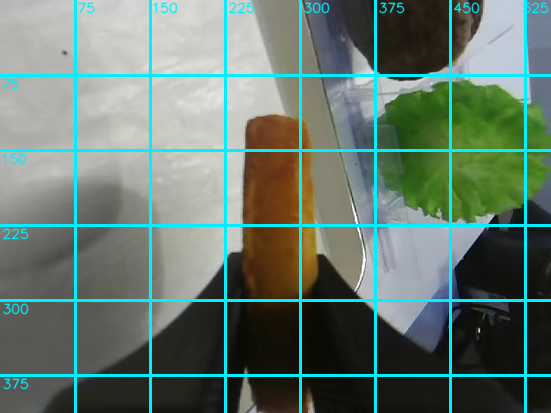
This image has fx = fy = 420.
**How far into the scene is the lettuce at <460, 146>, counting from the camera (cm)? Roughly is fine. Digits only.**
29

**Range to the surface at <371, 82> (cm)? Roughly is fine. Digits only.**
32

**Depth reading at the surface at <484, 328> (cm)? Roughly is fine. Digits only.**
50

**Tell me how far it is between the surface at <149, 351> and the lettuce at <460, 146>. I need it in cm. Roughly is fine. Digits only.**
27

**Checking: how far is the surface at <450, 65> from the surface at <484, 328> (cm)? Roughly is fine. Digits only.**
37

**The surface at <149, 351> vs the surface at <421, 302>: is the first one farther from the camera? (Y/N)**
N

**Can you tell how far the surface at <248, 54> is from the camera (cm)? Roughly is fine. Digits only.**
24

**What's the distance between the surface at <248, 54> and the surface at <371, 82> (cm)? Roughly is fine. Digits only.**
12

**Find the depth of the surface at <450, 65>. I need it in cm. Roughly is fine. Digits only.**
25

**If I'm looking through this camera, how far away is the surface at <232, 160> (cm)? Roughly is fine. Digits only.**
24

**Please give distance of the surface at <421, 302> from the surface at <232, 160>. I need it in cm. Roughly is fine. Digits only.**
28

